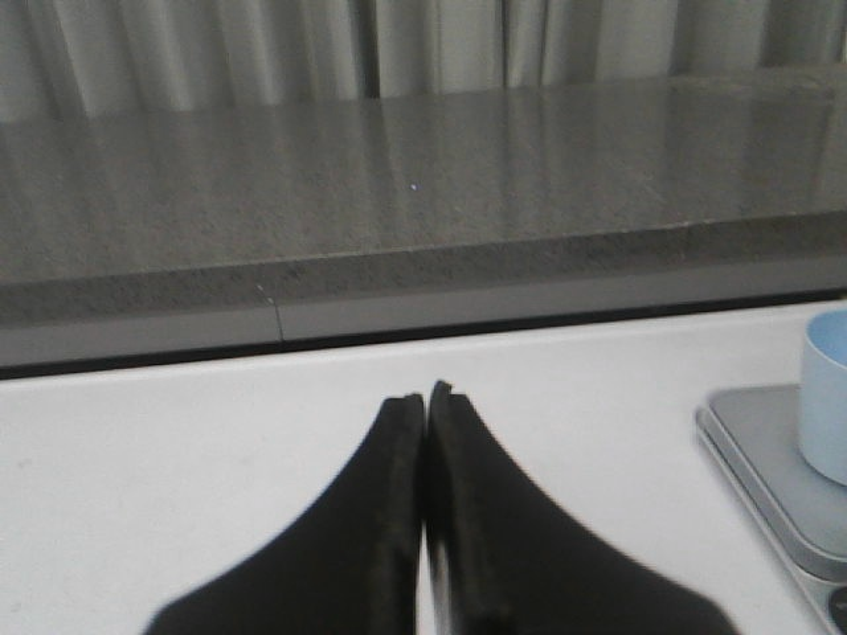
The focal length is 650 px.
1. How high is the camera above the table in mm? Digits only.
327
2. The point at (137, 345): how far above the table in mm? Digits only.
20
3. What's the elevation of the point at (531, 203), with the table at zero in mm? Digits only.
98
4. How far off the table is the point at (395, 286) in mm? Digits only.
64
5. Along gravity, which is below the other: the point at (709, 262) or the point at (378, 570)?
point at (709, 262)
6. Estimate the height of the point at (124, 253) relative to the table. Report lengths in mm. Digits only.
99
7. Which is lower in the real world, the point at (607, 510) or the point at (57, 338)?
point at (607, 510)
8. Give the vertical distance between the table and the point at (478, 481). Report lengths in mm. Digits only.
264
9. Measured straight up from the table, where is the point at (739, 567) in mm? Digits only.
0
